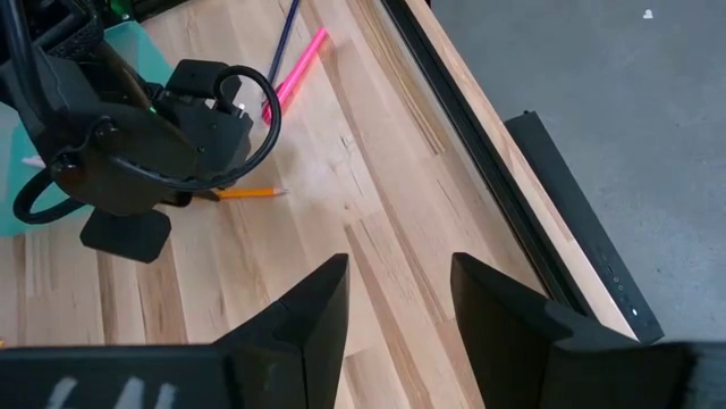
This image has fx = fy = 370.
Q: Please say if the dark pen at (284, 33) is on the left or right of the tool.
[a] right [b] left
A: b
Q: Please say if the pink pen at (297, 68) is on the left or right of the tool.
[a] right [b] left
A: b
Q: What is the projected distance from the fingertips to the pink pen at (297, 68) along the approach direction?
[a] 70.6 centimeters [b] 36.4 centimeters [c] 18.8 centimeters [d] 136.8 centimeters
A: b
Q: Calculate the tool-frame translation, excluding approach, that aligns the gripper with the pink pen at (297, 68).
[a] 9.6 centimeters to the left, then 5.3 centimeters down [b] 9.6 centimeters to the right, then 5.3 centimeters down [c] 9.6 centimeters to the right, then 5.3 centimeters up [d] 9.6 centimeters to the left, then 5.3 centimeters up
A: d
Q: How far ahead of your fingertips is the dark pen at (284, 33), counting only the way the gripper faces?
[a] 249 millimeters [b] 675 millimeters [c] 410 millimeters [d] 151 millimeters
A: c
